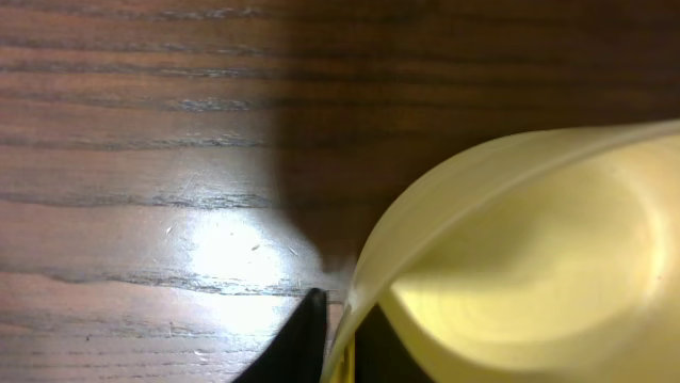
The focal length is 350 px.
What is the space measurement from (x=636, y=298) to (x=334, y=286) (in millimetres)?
97

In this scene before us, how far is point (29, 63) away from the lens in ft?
0.27

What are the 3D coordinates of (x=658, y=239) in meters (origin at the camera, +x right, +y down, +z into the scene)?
(0.094, 0.014, 0.102)

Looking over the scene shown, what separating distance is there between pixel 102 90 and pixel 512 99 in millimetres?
105

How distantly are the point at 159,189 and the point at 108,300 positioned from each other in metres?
0.04

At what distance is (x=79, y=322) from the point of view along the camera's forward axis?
11.2cm

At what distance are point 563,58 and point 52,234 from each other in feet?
0.49

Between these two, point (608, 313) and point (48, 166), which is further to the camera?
point (608, 313)

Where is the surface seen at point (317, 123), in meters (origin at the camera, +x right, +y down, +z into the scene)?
(-0.006, -0.018, 0.091)

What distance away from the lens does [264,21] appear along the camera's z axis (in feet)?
0.27

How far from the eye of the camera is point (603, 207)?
99mm

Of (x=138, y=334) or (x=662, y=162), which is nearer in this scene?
(x=662, y=162)

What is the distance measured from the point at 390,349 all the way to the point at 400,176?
4.9cm

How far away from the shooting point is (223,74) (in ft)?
0.28

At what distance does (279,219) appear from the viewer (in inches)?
3.96

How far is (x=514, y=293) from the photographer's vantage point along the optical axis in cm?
11.0

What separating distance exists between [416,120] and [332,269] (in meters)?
0.05

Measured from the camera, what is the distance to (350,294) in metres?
0.11

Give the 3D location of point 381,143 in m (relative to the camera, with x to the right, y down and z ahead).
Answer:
(0.011, -0.013, 0.093)

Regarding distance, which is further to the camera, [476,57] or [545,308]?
[545,308]

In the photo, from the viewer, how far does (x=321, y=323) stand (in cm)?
7.6
